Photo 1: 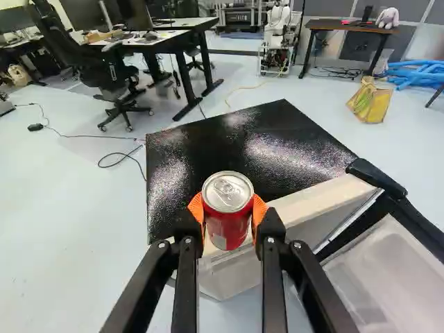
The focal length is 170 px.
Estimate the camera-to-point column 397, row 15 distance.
1.81 m
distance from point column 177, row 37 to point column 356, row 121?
2.02 m
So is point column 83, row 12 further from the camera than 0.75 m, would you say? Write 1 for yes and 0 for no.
1
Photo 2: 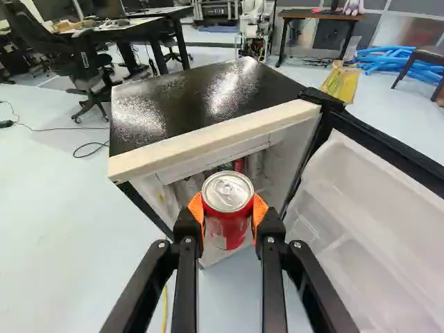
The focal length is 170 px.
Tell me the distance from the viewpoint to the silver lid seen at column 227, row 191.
0.17 m
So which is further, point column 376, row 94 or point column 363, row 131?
point column 376, row 94
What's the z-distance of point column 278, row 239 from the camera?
0.13 m
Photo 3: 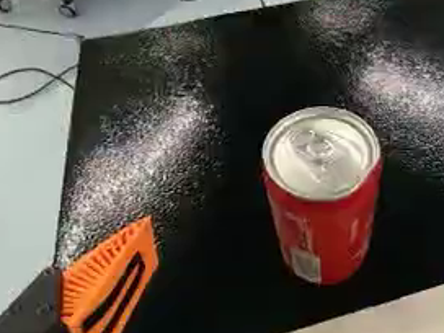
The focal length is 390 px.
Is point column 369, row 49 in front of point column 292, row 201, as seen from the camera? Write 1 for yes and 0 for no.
0
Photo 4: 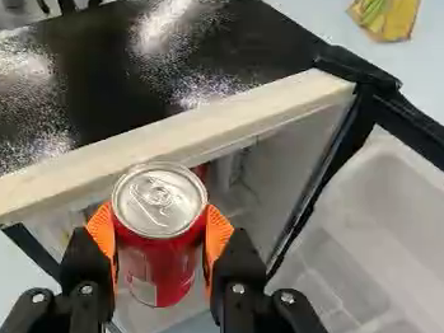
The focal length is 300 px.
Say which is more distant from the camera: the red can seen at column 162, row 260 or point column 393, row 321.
point column 393, row 321
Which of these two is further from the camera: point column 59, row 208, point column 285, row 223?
point column 285, row 223
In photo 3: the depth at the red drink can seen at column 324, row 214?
0.18 m
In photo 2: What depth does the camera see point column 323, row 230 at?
0.44 m
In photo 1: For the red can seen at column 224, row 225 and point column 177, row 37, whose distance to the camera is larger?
point column 177, row 37
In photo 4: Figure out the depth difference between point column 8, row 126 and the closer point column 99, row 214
0.16 m
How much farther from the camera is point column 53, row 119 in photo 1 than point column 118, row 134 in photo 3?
1.95 m
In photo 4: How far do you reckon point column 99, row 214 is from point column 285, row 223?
0.57 m
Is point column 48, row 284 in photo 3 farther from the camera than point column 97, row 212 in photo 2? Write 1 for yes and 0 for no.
0
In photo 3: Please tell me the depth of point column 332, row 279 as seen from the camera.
0.24 m
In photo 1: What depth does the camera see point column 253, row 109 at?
0.54 m
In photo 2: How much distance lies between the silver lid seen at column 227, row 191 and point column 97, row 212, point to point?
1.33 m
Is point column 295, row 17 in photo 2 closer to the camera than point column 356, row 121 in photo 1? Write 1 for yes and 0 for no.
0
